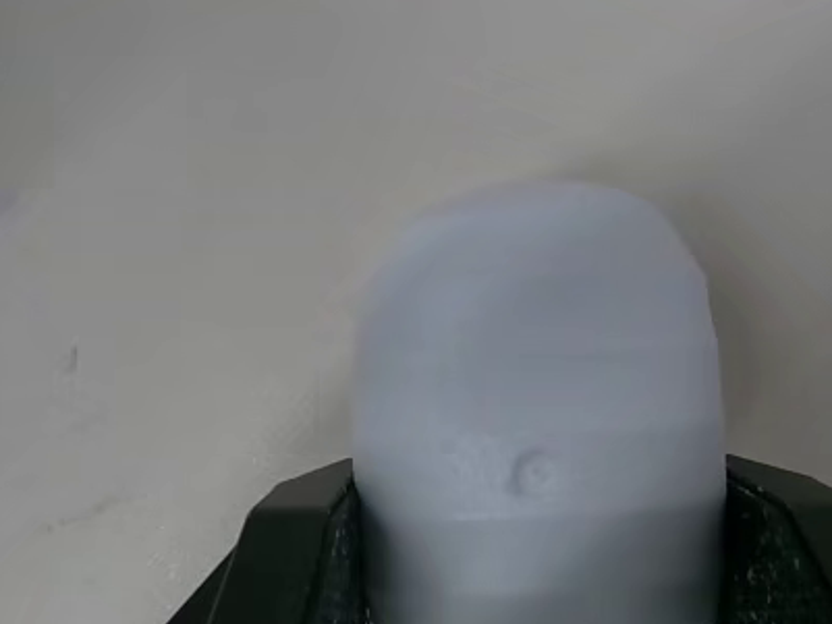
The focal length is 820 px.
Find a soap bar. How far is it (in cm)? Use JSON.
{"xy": [538, 419], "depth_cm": 8.0}
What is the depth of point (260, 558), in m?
0.071
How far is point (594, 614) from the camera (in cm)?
8.1
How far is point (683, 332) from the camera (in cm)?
8.5
